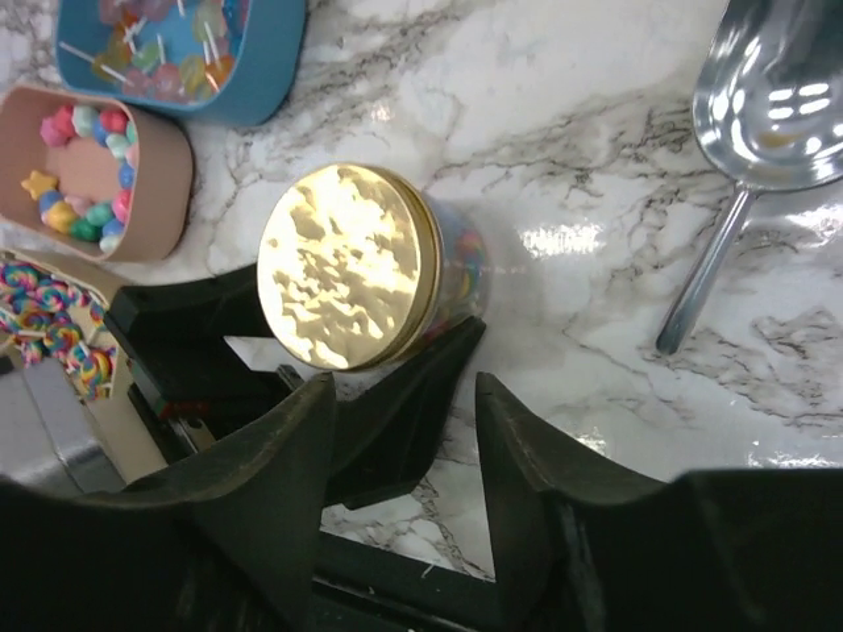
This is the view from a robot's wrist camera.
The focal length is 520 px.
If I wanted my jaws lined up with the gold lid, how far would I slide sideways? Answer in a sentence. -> Relative to the jaws, the side-to-side position of the gold lid is 2.3 cm to the left.
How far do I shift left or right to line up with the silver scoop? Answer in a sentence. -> With respect to the gripper tips, the lateral displacement of the silver scoop is 12.3 cm to the right.
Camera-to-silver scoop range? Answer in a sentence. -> Relative to the camera, the silver scoop sits at a depth of 17.4 cm.
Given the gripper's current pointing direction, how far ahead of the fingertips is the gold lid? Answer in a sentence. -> The forward offset of the gold lid from the gripper's fingertips along the approach axis is 6.2 cm.
